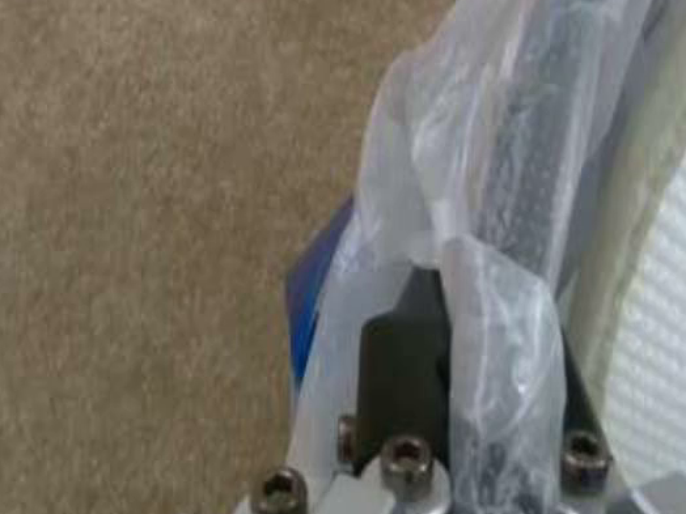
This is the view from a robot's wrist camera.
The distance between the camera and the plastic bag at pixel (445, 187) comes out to 11.8 cm.
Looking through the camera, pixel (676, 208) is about 13.0 cm away.
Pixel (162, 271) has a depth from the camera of 35.1 cm.
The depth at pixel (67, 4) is 37.5 cm.
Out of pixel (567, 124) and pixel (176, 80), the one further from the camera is pixel (176, 80).
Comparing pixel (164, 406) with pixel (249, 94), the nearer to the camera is pixel (164, 406).
